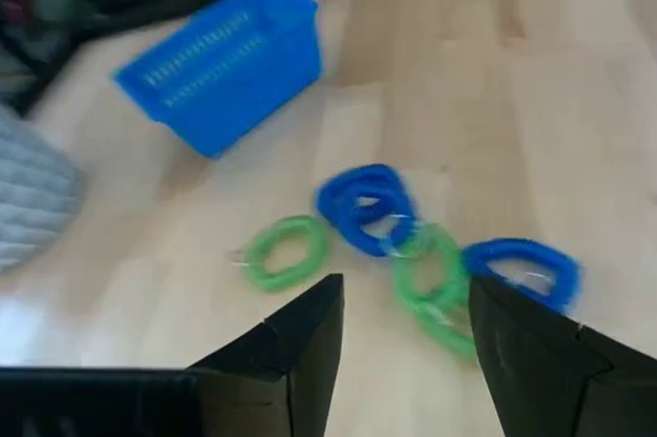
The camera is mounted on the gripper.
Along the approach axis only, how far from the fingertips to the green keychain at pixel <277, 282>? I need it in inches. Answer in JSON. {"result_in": 4.5}
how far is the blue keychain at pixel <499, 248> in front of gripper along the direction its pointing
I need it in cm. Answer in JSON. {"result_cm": 9.7}
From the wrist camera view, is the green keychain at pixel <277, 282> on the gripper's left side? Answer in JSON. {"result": true}
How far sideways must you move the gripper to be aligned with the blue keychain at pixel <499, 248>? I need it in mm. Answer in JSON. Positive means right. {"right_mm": 62}
